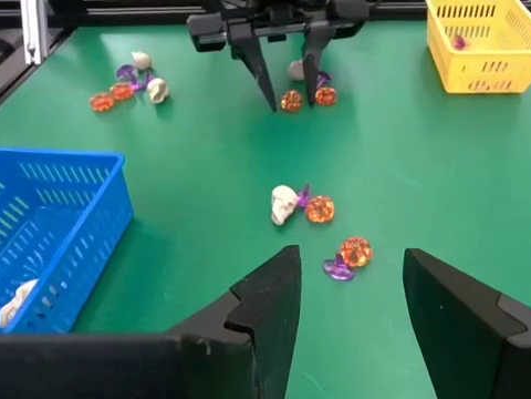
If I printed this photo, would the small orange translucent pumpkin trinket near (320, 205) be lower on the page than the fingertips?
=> no
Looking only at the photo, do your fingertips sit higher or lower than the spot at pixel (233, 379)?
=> higher
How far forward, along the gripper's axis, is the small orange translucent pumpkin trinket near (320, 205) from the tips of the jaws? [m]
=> around 0.182 metres
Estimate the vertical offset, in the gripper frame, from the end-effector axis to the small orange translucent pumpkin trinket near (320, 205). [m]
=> down by 0.052 metres
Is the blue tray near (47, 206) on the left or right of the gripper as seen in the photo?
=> left
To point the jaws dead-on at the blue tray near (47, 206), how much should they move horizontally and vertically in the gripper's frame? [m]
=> left by 0.243 metres; down by 0.054 metres
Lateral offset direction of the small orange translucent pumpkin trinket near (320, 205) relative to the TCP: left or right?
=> left
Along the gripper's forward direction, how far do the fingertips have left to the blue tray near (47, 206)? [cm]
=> around 18.4 centimetres
